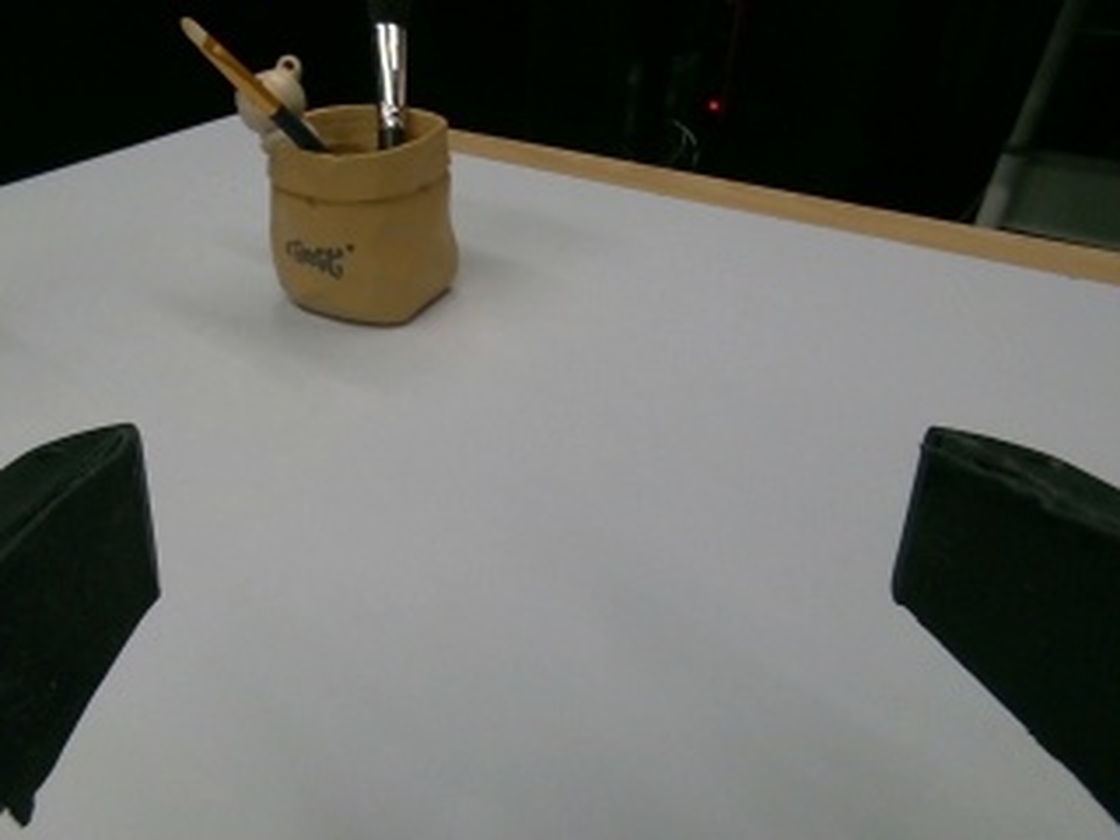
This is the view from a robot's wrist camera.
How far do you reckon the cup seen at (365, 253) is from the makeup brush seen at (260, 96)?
about 7.1 cm
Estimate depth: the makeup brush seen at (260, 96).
about 28.4 cm
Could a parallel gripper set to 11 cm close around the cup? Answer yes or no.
yes
